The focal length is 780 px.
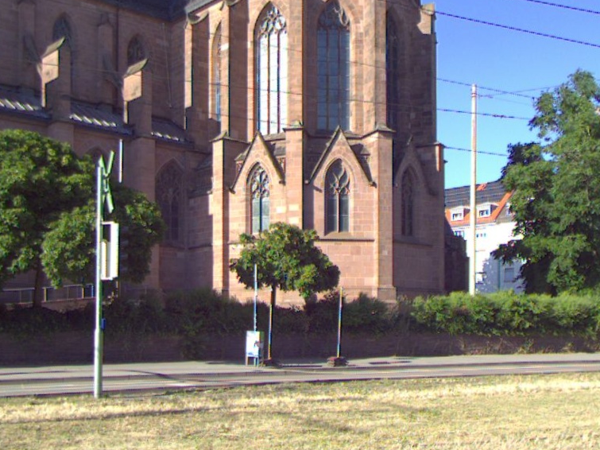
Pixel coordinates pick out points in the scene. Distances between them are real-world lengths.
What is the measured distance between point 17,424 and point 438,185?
3865cm

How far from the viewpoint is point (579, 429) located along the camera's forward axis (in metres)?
9.91

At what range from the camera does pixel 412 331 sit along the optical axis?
37022 mm

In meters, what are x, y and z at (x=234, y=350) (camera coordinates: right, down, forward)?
(-2.68, 4.85, 31.28)

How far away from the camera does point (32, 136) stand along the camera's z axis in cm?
2818

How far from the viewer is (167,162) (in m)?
47.6

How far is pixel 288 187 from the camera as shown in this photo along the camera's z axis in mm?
42781

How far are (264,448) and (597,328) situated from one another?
3961 centimetres

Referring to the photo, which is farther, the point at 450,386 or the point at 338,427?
the point at 450,386

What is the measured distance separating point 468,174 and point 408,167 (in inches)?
202

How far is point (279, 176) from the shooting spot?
43502mm

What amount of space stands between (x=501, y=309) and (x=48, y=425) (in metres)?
32.8

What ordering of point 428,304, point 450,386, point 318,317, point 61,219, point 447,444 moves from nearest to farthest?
point 447,444 → point 450,386 → point 61,219 → point 318,317 → point 428,304

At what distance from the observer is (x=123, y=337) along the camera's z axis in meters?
29.6

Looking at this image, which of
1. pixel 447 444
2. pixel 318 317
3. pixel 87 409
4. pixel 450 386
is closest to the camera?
pixel 447 444

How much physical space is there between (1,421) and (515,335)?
33507 mm

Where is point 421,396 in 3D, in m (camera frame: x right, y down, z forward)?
(2.24, 3.04, 14.23)

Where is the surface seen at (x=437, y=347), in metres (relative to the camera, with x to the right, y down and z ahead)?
(6.22, 5.33, 35.12)

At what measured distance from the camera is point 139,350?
29.9 metres

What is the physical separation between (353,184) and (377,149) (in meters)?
2.24

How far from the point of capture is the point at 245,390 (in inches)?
606

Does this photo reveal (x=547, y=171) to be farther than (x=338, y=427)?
Yes
